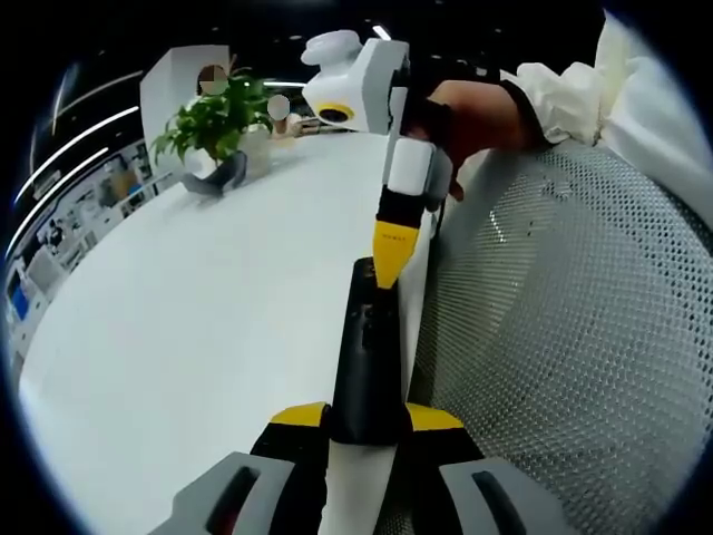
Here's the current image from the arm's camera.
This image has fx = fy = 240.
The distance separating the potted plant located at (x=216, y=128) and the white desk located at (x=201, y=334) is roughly 52.2 centimetres.
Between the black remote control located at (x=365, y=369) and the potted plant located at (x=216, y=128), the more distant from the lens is the potted plant.
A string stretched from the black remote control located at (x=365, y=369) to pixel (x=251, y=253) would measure 20.1 centimetres.
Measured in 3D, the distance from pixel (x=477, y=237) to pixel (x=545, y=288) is 8.4 centimetres.
